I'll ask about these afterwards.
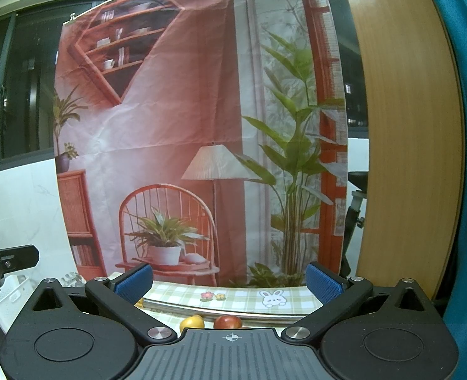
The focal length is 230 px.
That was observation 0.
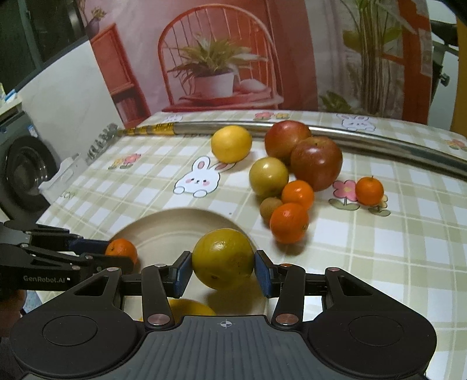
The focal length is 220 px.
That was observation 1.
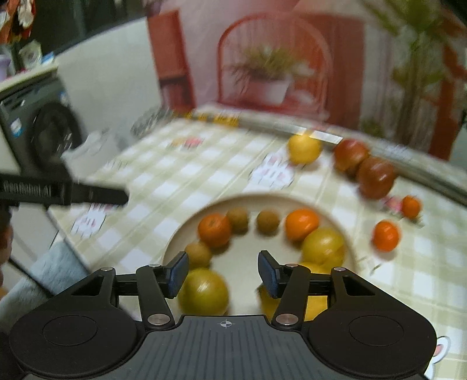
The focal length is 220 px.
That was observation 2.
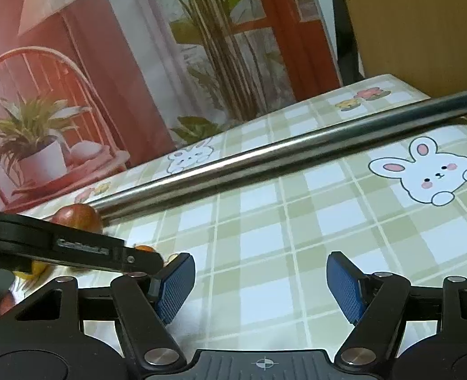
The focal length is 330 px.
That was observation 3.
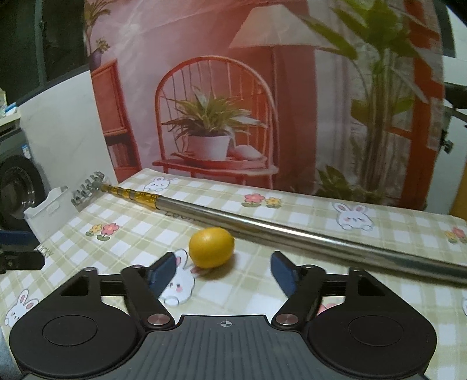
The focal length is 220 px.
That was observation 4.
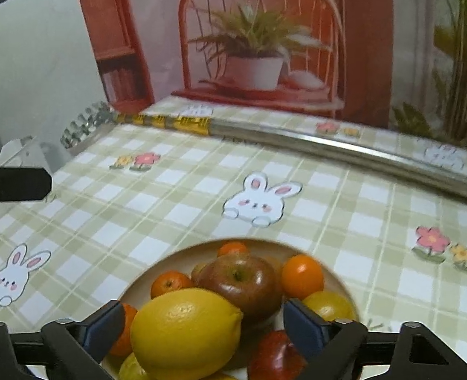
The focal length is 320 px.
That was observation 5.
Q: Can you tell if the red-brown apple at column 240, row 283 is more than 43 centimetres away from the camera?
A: No.
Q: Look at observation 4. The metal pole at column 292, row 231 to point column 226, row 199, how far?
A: 18.4 centimetres.
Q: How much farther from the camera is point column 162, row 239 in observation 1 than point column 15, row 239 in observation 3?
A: 10.3 centimetres.
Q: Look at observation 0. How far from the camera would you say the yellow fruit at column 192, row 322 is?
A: 47.6 centimetres.
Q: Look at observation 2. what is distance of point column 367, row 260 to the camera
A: 20.8 centimetres.
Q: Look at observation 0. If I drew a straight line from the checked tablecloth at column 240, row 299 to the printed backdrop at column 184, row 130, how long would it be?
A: 59.2 centimetres.
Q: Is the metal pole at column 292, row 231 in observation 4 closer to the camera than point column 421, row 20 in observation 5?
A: Yes.
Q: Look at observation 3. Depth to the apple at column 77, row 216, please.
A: 32.6 centimetres.
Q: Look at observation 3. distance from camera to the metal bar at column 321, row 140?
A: 31.7 centimetres.
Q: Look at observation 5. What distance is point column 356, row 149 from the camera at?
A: 40.4 centimetres.
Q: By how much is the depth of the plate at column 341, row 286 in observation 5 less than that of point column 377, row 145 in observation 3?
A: 7.3 centimetres.
